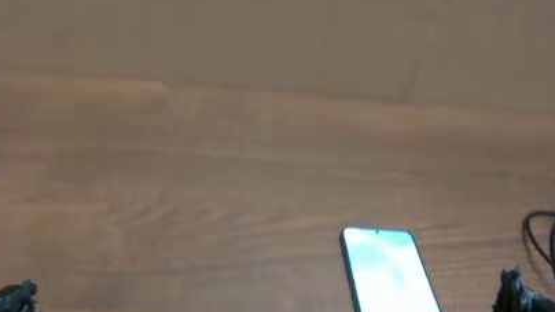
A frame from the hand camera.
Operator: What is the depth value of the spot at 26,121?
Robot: About 53.0 centimetres.
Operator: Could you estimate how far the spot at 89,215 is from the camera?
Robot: About 43.3 centimetres.
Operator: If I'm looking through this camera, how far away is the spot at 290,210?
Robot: About 48.1 centimetres.
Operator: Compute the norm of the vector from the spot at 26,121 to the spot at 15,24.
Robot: About 15.3 centimetres.
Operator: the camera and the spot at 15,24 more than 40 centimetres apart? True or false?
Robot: True.
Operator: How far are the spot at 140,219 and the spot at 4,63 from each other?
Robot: About 36.4 centimetres.
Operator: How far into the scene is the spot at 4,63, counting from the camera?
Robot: About 61.3 centimetres.
